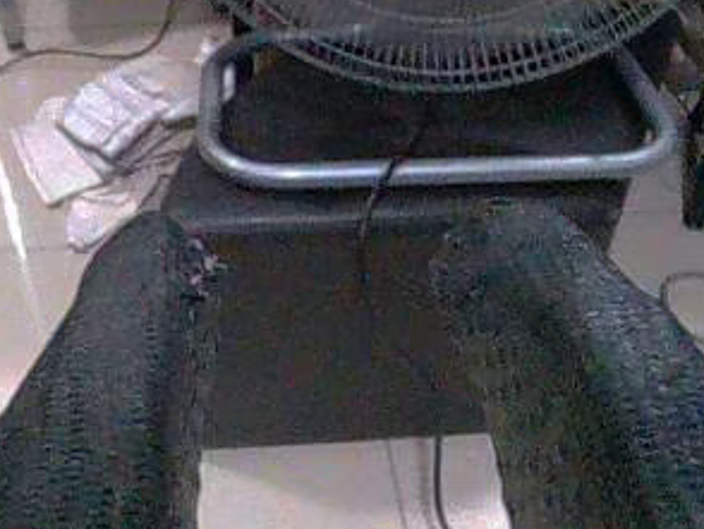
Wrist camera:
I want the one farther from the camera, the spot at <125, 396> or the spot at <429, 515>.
The spot at <429, 515>.
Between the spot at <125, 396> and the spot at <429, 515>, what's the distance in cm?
About 92.3 cm.
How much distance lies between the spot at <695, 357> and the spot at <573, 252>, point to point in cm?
About 1.6 cm.
